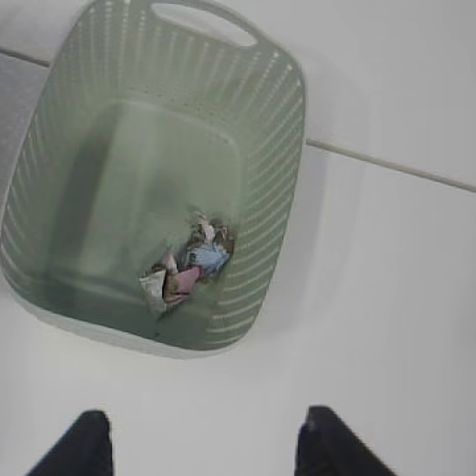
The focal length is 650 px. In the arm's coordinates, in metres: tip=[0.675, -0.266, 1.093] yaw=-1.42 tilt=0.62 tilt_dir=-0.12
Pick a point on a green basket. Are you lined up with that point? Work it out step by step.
Green basket: at (66, 160)
Spot straight below the gripper: (103, 409)
Error right in the picture ≈ -0.028 m
Error up in the picture ≈ 0.169 m
Picture right, in the arm's axes = (cos(yaw), sin(yaw)) = (cos(-1.42), sin(-1.42)) = (0.150, -0.989)
Picture up, in the arm's axes = (-sin(yaw), cos(yaw)) = (0.989, 0.150)
Move = error right · picture right + error up · picture up = -0.028 · (0.150, -0.989) + 0.169 · (0.989, 0.150) = (0.163, 0.053) m
Target = tip + move = (0.675, -0.266) + (0.163, 0.053) = (0.838, -0.213) m
Length of the move = √(0.163² + 0.053²) = 0.171 m
Lined up (within 0.02 m)? 0.171 ≥ 0.02, so no
